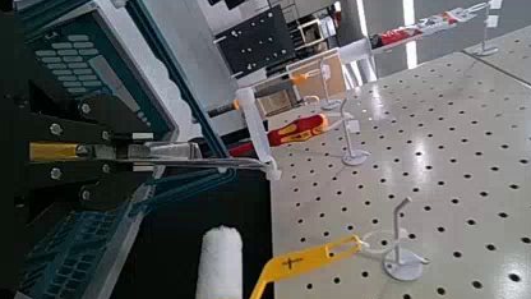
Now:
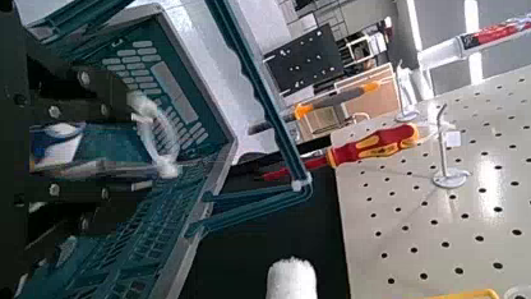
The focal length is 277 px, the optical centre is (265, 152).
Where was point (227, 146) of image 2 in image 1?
[168, 134]
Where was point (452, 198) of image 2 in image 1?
[354, 173]
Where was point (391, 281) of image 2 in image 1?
[302, 240]
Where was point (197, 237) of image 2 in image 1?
[139, 215]
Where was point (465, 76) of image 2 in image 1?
[403, 60]
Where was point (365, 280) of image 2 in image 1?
[284, 241]
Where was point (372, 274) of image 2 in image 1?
[289, 235]
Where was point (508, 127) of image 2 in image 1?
[401, 115]
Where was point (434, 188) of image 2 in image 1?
[343, 166]
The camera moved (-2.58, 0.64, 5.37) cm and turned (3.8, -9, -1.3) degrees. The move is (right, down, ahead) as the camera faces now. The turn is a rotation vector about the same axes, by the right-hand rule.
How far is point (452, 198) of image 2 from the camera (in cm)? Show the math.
In image 1: (354, 173)
Lens distortion: small
With the camera's turn undone = (354, 173) rotated by (-3.8, 9, 1.3) degrees = (405, 196)
Shift in x = 405 − 452 = -47 px
Pixels from centre = 405 − 265 = 140 px
Depth = (focal length × move right − pixels from centre × move ahead) / shift = (277 × (-2.58) − 140 × 5.37) / (-47) = (-714.66 − 751.8) / (-47) = -1466.46 / (-47) = 31.2 cm
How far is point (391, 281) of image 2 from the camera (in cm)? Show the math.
In image 1: (302, 240)
Lens distortion: small
With the camera's turn undone = (302, 240) rotated by (-3.8, 9, 1.3) degrees = (347, 266)
Shift in x = 347 − 391 = -44 px
Pixels from centre = 347 − 265 = 82 px
Depth = (focal length × move right − pixels from centre × move ahead) / shift = (277 × (-2.58) − 82 × 5.37) / (-44) = (-714.66 − 440.34) / (-44) = -1155 / (-44) = 26.2 cm
